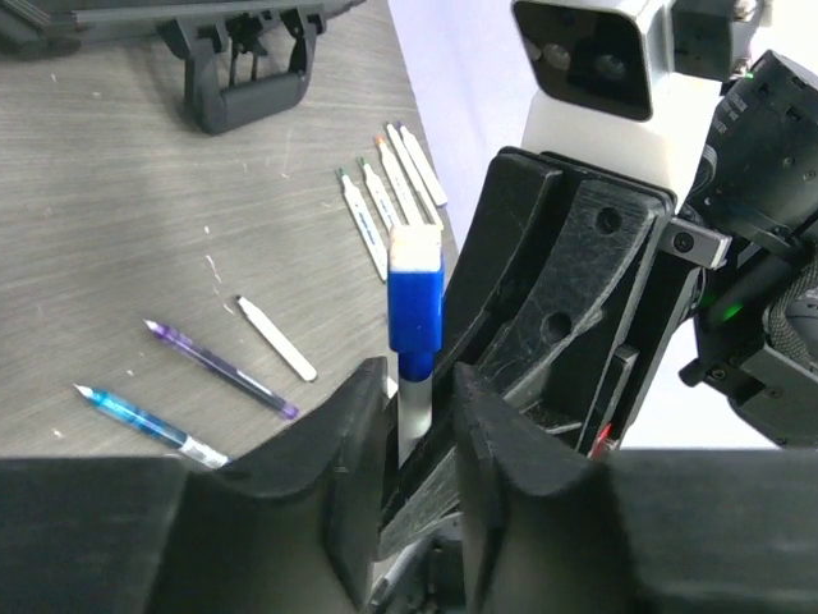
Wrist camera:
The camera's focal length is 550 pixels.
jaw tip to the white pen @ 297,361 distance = 25.3 cm.
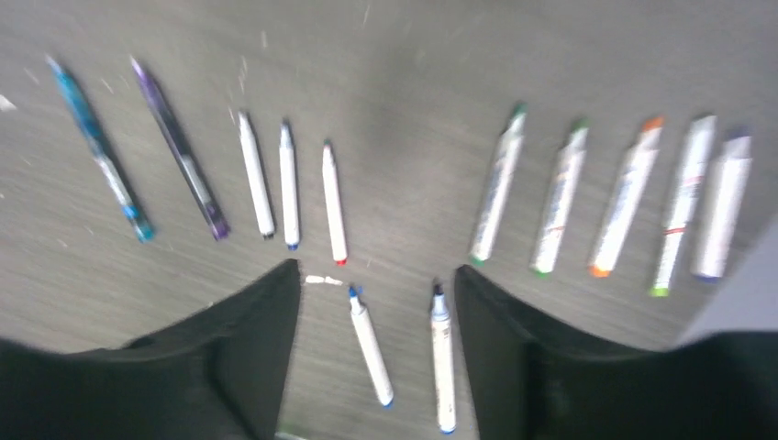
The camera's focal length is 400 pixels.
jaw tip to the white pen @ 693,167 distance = 25.1 cm.
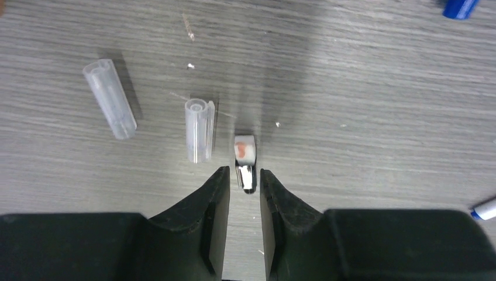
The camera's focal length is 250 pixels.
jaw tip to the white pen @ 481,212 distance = 19.3 cm.
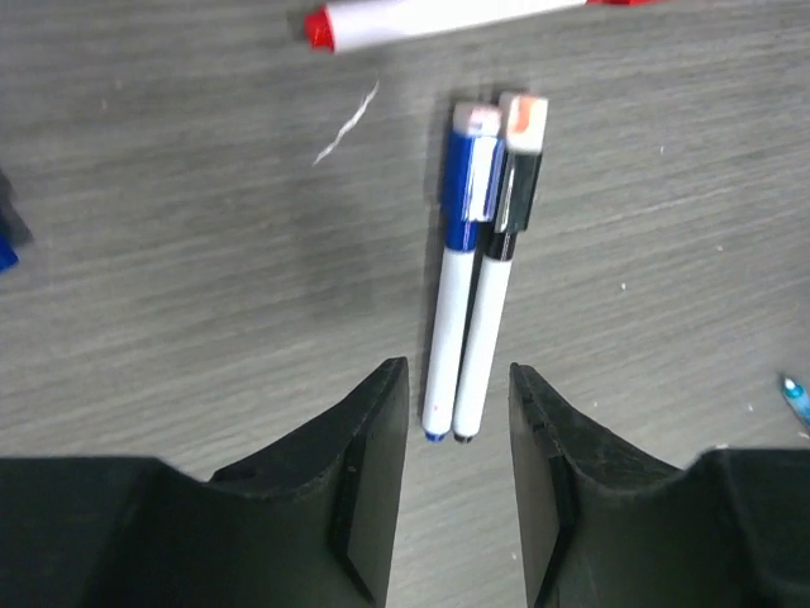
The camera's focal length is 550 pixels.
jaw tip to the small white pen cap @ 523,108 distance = 7.3 cm.
